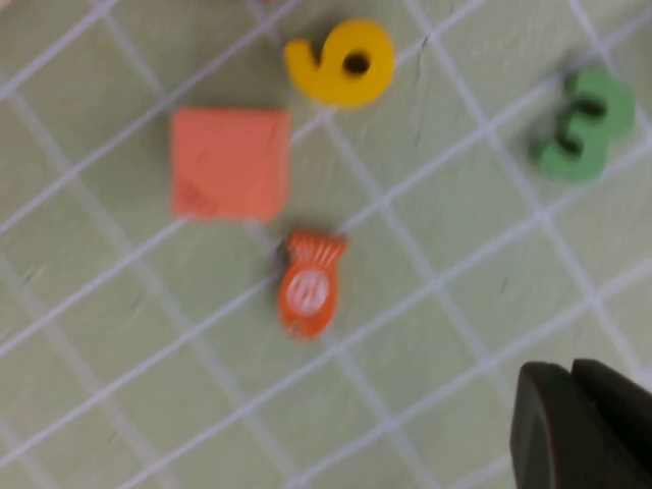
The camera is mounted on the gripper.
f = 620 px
To grasp the orange block at [229, 152], the gripper must open about 1.6 inches.
In the real world, the longest dimension of the orange fish is about 1.7 inches.
The span of the orange fish from edge to edge is 0.8 inches.
